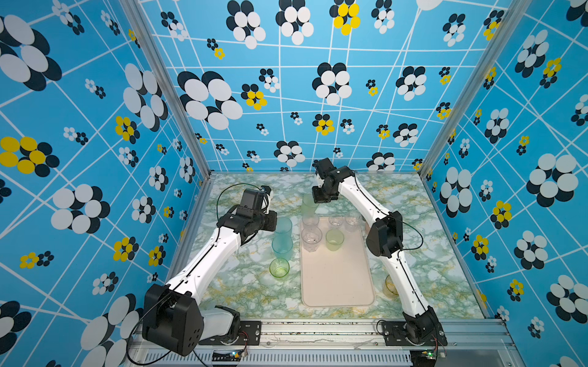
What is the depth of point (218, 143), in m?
1.132
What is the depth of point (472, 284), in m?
0.899
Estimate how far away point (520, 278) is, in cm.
71.4
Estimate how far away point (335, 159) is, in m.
1.213
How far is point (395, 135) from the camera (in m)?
1.097
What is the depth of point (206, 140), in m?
1.111
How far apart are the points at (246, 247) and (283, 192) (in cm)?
33.5
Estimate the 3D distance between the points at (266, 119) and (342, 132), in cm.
36.6
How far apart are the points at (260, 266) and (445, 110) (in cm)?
103.1
